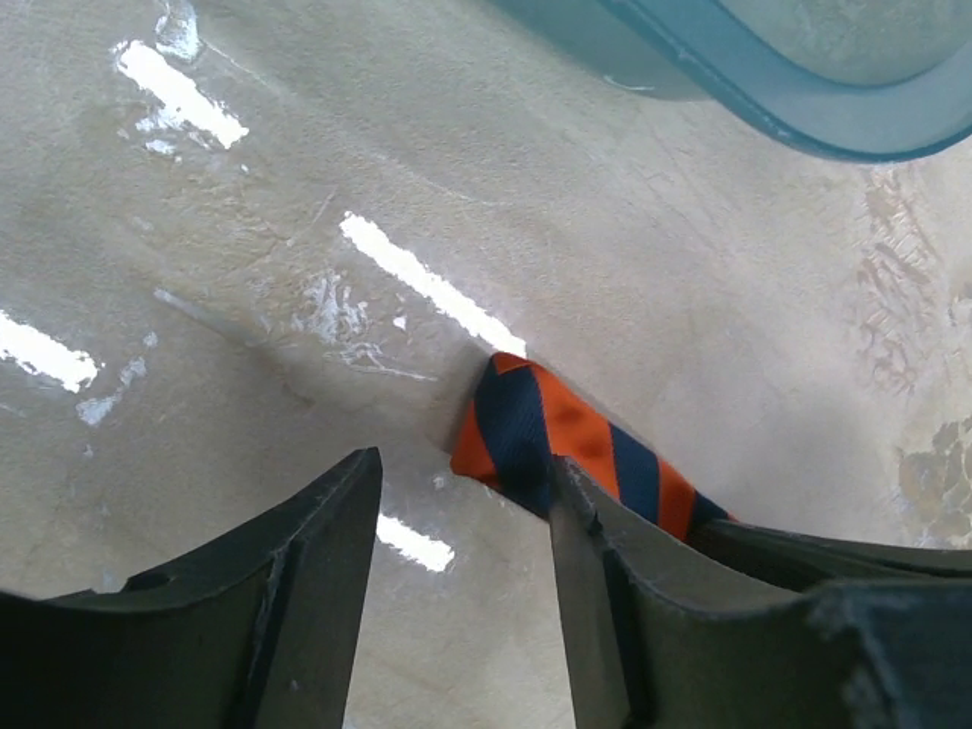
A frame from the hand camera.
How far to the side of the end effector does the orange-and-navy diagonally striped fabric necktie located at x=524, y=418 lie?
Right 0.6 in
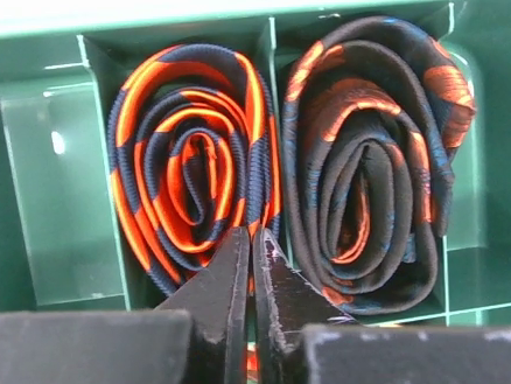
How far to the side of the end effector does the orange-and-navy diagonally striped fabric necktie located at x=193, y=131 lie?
Left 0.9 in
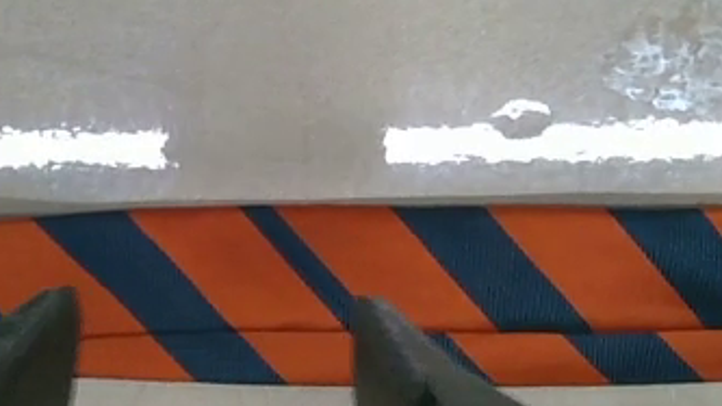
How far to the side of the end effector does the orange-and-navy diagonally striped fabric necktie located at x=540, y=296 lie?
Right 3.3 in
